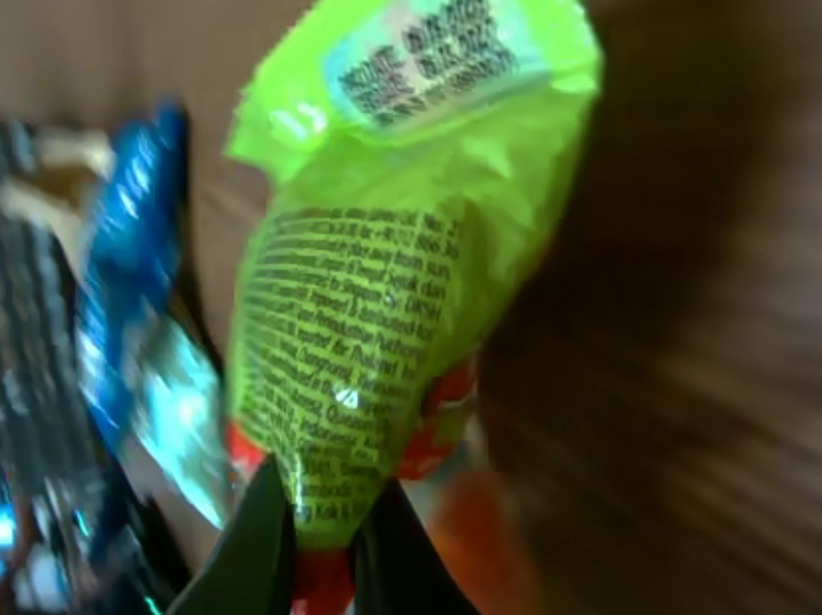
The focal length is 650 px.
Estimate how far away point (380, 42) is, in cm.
9.0
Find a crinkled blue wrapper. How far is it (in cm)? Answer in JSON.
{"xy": [134, 254], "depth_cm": 34.2}
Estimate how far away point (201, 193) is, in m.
0.32
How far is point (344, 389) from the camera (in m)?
0.08
